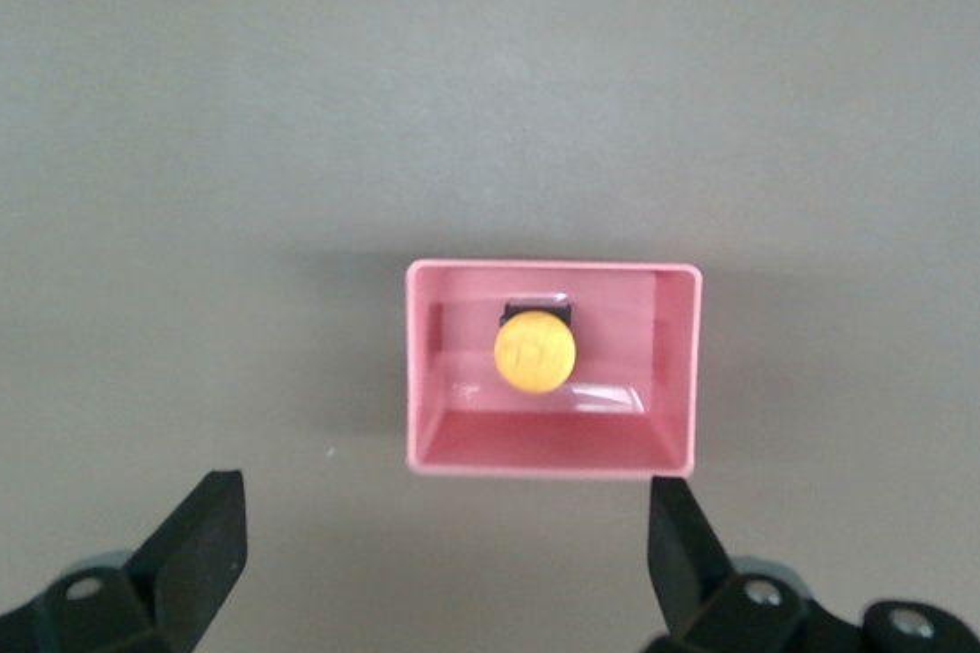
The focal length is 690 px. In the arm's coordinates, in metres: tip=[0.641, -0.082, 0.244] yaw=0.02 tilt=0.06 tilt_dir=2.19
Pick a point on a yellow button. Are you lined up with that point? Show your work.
Yellow button: at (536, 351)
Spot straight below the gripper: (491, 316)
Error right in the image ≈ 0.024 m
Error up in the image ≈ -0.002 m
Image right, in the arm's axes = (cos(yaw), sin(yaw)) = (cos(0.02), sin(0.02)) = (1.000, 0.020)
Image up, in the arm's axes = (-sin(yaw), cos(yaw)) = (-0.020, 1.000)
Move = error right × image right + error up × image up = 0.024 × (1.000, 0.020) + (-0.002) × (-0.020, 1.000) = (0.024, -0.002) m
Target = tip + move = (0.641, -0.082) + (0.024, -0.002) = (0.665, -0.084) m
Distance to move = √(0.024² + (-0.002)²) = 0.024 m
Lined up (within 0.02 m)? 0.024 ≥ 0.02, so no
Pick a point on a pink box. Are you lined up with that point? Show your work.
Pink box: at (623, 417)
Spot straight below the gripper: (491, 316)
Error right in the image ≈ 0.077 m
Error up in the image ≈ -0.061 m
Image right, in the arm's axes = (cos(yaw), sin(yaw)) = (cos(0.02), sin(0.02)) = (1.000, 0.020)
Image up, in the arm's axes = (-sin(yaw), cos(yaw)) = (-0.020, 1.000)
Move = error right × image right + error up × image up = 0.077 × (1.000, 0.020) + (-0.061) × (-0.020, 1.000) = (0.078, -0.059) m
Target = tip + move = (0.641, -0.082) + (0.078, -0.059) = (0.719, -0.141) m
Distance to move = √(0.078² + (-0.059)²) = 0.098 m
Lined up (within 0.02 m)? 0.098 ≥ 0.02, so no
